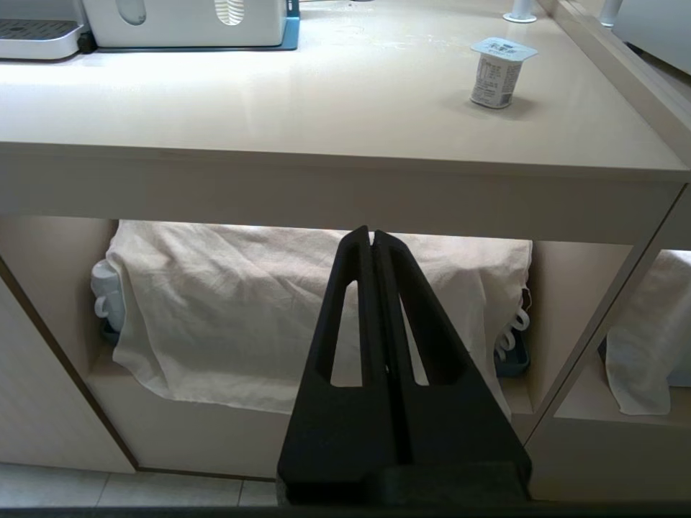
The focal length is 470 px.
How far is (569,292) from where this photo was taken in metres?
0.72

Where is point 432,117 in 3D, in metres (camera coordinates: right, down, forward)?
(0.099, -0.163, 0.547)

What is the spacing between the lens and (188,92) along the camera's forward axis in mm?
589

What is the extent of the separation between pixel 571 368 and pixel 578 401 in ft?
0.54

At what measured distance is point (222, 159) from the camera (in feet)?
1.61

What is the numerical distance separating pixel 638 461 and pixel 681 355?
25.5 centimetres

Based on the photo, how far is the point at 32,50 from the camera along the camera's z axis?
653 mm

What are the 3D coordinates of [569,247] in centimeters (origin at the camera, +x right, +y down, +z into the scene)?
(33.8, -1.7, 72.0)

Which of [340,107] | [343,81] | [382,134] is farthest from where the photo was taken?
[343,81]

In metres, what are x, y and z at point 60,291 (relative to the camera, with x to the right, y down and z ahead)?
(-0.469, 0.053, 0.755)

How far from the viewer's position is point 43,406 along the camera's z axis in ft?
2.90

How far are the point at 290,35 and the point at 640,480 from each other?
1.09m

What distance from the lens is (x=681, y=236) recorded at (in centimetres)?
53.7

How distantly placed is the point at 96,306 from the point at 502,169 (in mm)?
696

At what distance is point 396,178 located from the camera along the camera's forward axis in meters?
0.49

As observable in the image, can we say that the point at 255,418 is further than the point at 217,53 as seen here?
Yes

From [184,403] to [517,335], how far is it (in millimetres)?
626

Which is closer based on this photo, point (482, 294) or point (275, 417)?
point (482, 294)

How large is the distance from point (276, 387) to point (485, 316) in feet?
1.27

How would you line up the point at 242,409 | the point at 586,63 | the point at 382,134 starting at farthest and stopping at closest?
1. the point at 242,409
2. the point at 586,63
3. the point at 382,134

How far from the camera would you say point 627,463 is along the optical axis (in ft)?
3.05

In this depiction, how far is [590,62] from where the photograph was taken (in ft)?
2.26
